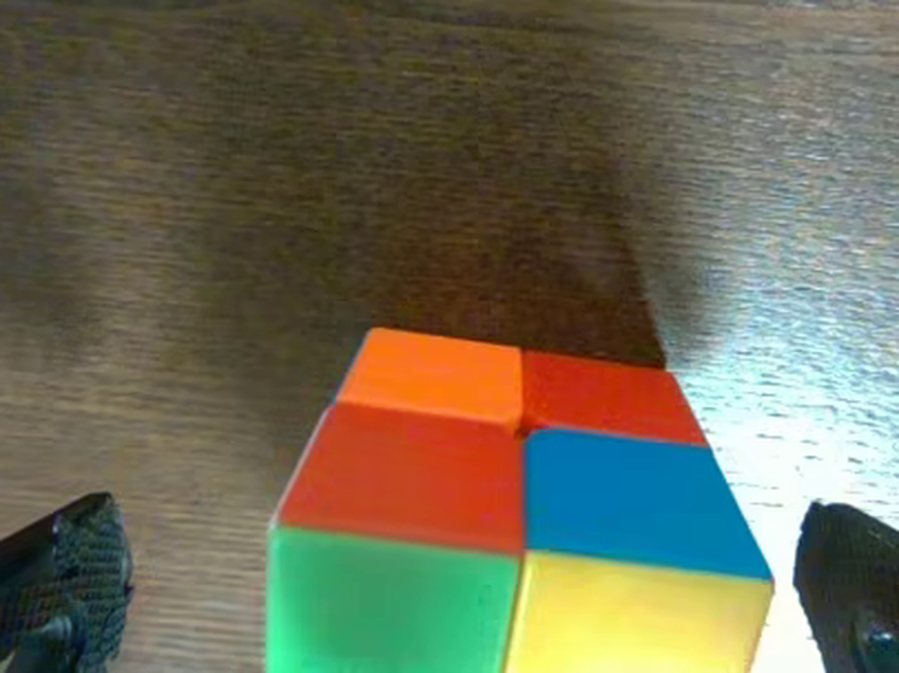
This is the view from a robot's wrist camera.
**Question:** What move in the plane at right angles to the fingers makes the tool tip face the coloured puzzle cube at (510, 530) head-on? (Unit: cm) A rough figure will do.
**Answer:** 0 to the right / 2 up

